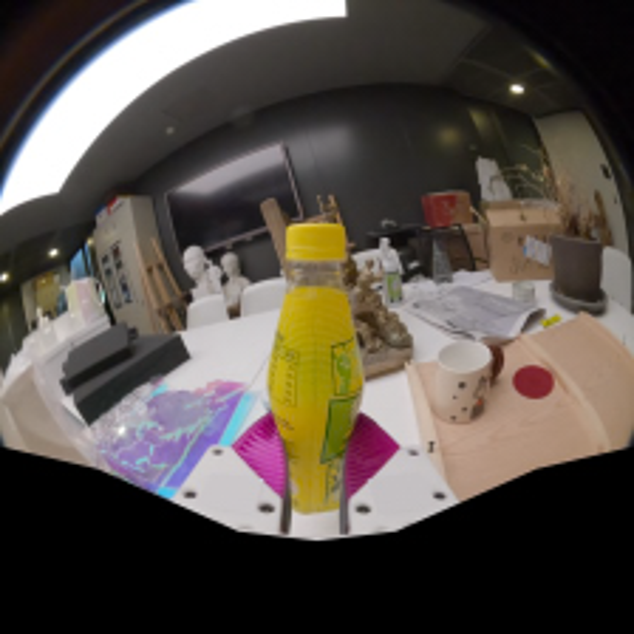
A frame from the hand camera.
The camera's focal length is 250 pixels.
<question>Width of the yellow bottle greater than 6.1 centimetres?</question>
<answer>No.</answer>
